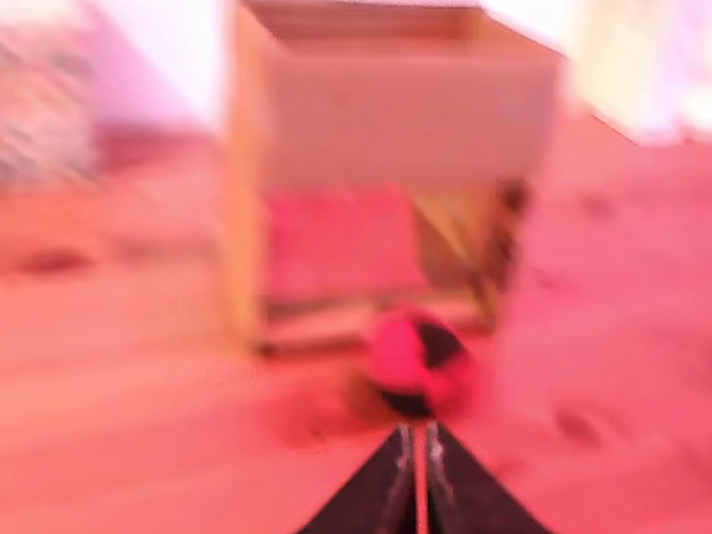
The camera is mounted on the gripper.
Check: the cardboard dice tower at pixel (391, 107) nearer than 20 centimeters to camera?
no
